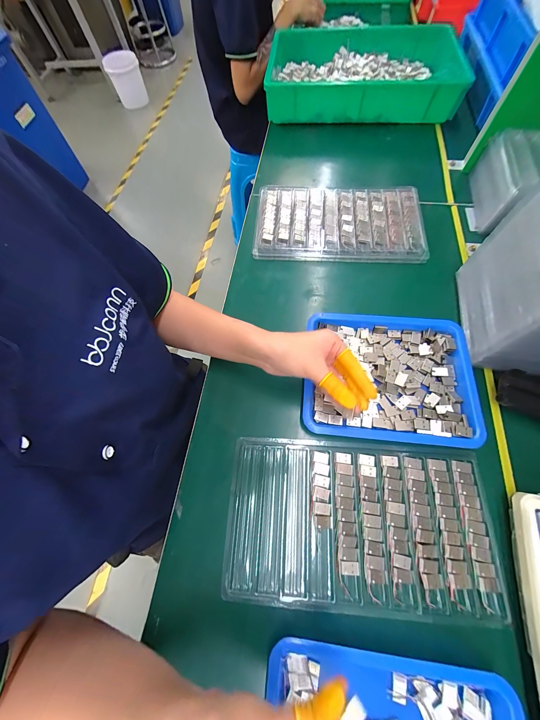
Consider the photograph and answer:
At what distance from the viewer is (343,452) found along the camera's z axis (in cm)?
31.3

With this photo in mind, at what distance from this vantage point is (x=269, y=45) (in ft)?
2.383

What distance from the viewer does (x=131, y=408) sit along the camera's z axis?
21.9 cm

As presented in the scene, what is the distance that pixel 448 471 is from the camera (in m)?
0.298

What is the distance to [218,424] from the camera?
0.348 metres

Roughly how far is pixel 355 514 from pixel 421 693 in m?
0.147

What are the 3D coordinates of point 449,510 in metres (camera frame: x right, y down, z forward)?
(0.203, 0.171, 0.283)

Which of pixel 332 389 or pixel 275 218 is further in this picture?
pixel 275 218

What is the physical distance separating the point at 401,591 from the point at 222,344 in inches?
12.93

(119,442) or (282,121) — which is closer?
(119,442)

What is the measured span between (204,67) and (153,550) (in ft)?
4.825

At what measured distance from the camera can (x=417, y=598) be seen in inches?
10.09

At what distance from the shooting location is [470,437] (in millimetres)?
295

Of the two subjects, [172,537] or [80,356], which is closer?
[80,356]

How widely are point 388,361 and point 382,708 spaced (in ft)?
1.135

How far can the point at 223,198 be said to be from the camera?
67.93 inches

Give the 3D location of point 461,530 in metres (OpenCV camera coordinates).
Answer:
(0.212, 0.189, 0.276)

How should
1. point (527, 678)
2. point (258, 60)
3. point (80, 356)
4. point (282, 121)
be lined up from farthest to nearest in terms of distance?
1. point (258, 60)
2. point (282, 121)
3. point (527, 678)
4. point (80, 356)

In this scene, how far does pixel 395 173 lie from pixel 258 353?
669mm

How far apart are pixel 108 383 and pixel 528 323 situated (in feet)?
1.380

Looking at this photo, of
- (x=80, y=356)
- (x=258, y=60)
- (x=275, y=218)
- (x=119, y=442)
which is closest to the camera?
(x=80, y=356)

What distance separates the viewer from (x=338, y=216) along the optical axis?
456 millimetres

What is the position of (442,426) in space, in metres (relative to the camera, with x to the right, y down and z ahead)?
(0.214, 0.082, 0.309)
